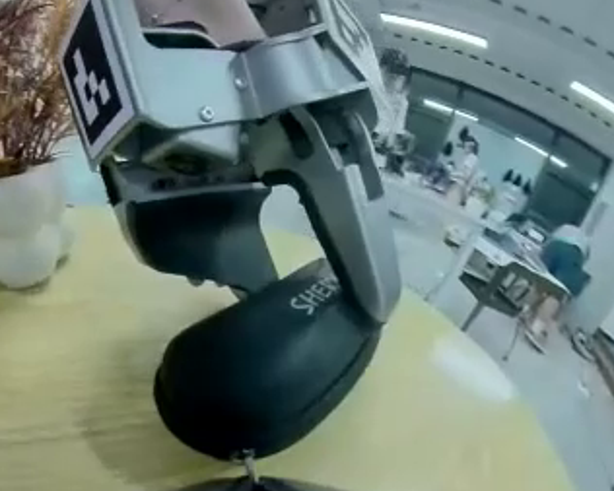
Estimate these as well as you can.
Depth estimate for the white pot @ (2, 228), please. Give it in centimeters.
It's about 12.6cm away.
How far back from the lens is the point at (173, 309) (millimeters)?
It's 183mm away.
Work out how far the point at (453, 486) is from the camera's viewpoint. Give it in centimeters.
I'd estimate 11.9cm.
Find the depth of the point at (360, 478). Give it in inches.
Looks like 4.4in.
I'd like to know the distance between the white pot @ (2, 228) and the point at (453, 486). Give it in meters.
My estimate is 0.305m.
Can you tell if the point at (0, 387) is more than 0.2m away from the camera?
No
